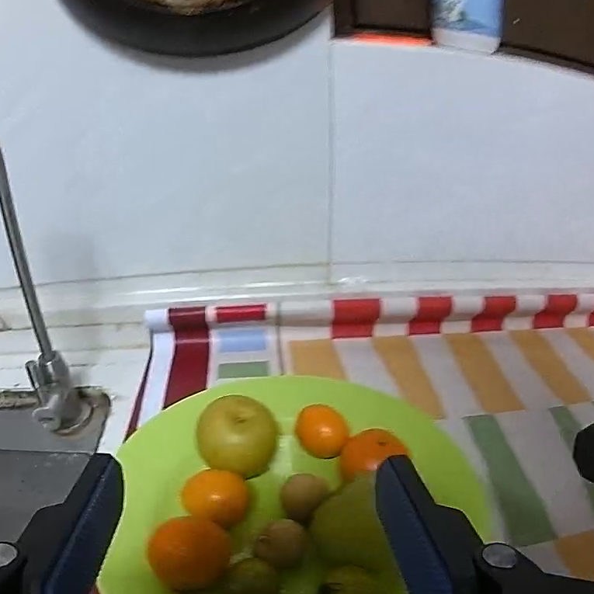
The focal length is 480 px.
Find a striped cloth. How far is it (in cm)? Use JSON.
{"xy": [526, 372], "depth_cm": 35.6}
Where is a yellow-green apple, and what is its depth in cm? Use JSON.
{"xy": [237, 434], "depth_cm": 26.0}
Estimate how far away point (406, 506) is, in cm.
9.4
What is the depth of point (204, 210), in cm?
37.1
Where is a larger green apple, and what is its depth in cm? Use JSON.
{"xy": [352, 523], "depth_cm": 20.4}
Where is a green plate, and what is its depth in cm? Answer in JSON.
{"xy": [441, 473], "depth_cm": 26.0}
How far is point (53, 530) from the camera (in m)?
0.083
